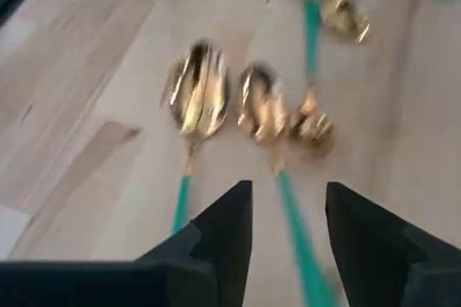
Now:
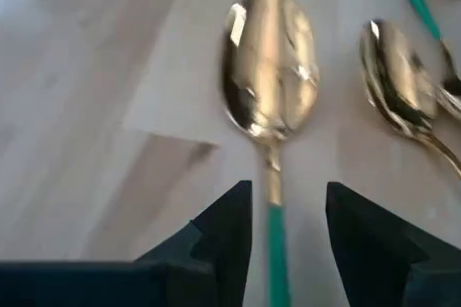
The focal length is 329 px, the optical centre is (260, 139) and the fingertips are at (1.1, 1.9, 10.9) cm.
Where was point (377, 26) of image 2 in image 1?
[253, 71]
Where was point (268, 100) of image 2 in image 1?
[197, 111]
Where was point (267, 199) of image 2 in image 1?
[183, 179]
